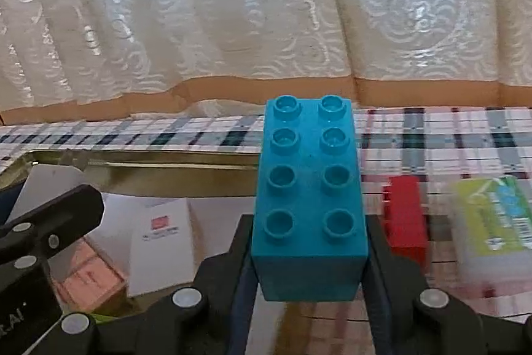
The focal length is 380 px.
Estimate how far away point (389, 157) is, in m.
0.309
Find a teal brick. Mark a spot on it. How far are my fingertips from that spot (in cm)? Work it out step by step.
Where the fingertips would meet: pixel (309, 232), depth: about 12.9 cm
Teal brick: pixel (309, 197), depth: about 10.7 cm
Ahead = object depth - fingertip depth = 10.7 - 12.9 = -2.2 cm
Right of the fingertips: about 0.0 cm
Down from the fingertips: about -1.7 cm
Distance = sqrt(ahead^2 + right^2 + down^2) = sqrt((-2.2)^2 + 0.0^2 + (-1.7)^2) = 2.8 cm
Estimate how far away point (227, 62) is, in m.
0.404
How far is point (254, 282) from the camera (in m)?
0.098
